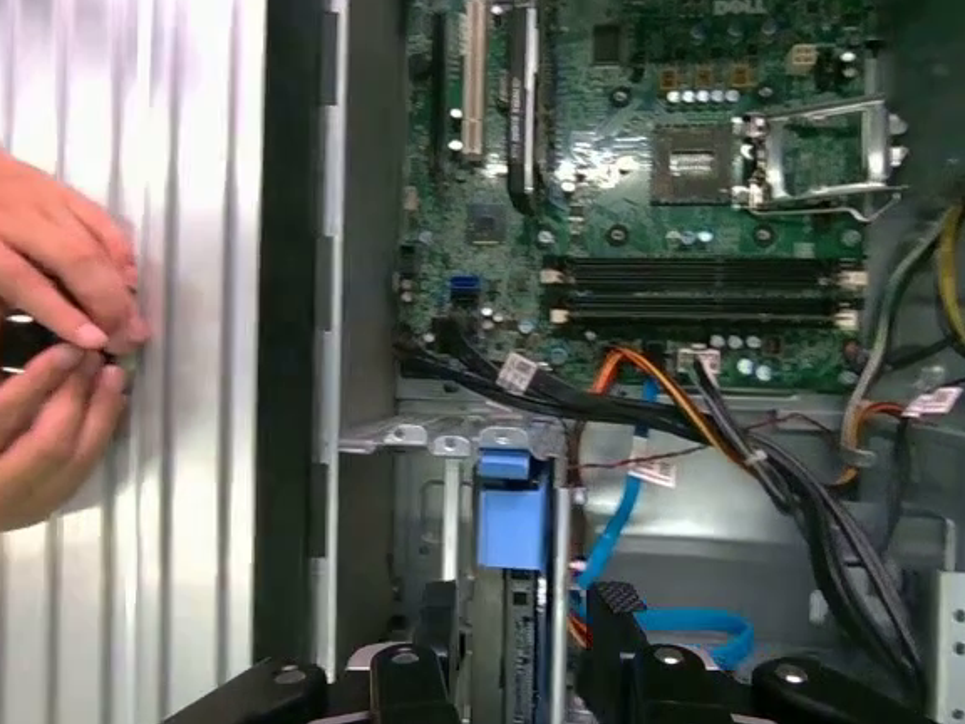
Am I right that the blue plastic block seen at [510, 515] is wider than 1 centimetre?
Yes
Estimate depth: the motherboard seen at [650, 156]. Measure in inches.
14.1 inches from the camera.
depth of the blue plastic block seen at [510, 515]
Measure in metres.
The blue plastic block seen at [510, 515] sits about 0.226 metres away.
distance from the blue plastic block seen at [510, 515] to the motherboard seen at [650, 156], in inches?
Roughly 8.8 inches.
